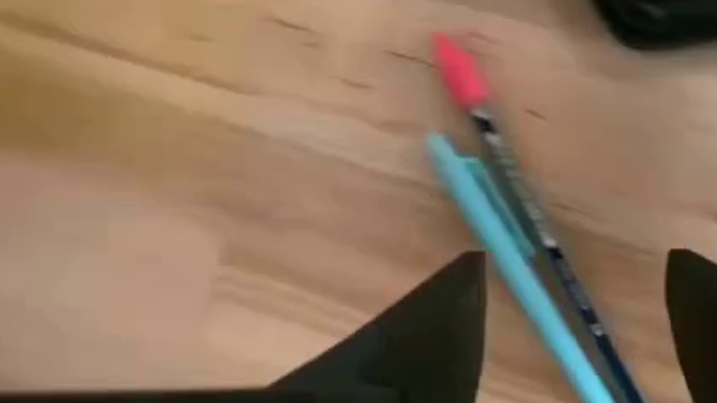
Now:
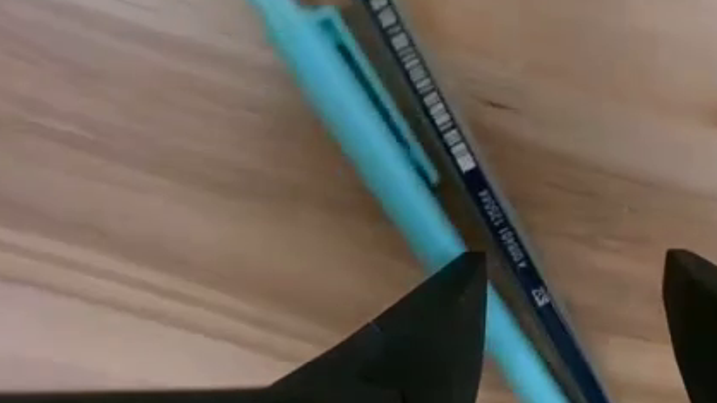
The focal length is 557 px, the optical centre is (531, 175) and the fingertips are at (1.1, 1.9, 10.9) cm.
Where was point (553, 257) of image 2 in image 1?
[606, 305]
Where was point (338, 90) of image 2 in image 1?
[475, 200]
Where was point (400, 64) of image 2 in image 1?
[510, 185]
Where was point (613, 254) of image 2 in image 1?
[647, 304]
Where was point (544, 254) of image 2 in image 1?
[600, 302]
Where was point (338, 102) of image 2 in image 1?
[474, 207]
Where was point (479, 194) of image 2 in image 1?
[556, 261]
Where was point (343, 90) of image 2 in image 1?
[477, 200]
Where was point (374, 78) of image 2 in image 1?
[496, 193]
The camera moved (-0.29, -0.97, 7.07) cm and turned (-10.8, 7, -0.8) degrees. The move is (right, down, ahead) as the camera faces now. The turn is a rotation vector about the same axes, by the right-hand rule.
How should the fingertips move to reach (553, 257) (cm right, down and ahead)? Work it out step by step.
In image 1: (606, 305)
Lens distortion: small
Corrected for the turn = (606, 305) rotated by (10.8, -7, 0.8) degrees = (535, 198)
Shift in y = 198 - 257 = -59 px
Pixels from centre = 198 - 175 = 23 px
Depth = (focal length * move down - pixels from centre * move ahead) / shift = (557 * (-0.97) - 23 * 7.07) / (-59) = (-540.29 - 162.61) / (-59) = -702.9 / (-59) = 11.9 cm
Right of the camera = (x - centre x) * depth / focal length = (553 - 531) * 11.9 / 557 = 0.5 cm
Down from the camera = (y - centre y) * depth / focal length = (257 - 175) * 11.9 / 557 = 1.8 cm
From the fingertips = (right, down, depth) - fingertips = (0.5, 1.8, 11.9) - (1.1, 1.9, 10.9) = (-0.6, -0.1, 1.0) cm
Between the fingers? maybe
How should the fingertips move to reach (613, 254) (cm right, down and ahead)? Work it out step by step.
In image 1: (647, 304)
Lens distortion: small
Corrected for the turn = (647, 304) rotated by (10.8, -7, 0.8) degrees = (574, 196)
Shift in y = 196 - 254 = -58 px
Pixels from centre = 196 - 175 = 21 px
Depth = (focal length * move down - pixels from centre * move ahead) / shift = (557 * (-0.97) - 21 * 7.07) / (-58) = (-540.29 - 148.47) / (-58) = -688.76 / (-58) = 11.9 cm
Right of the camera = (x - centre x) * depth / focal length = (613 - 531) * 11.9 / 557 = 1.8 cm
Down from the camera = (y - centre y) * depth / focal length = (254 - 175) * 11.9 / 557 = 1.7 cm
From the fingertips = (right, down, depth) - fingertips = (1.8, 1.7, 11.9) - (1.1, 1.9, 10.9) = (0.7, -0.2, 1.0) cm
Between the fingers? maybe
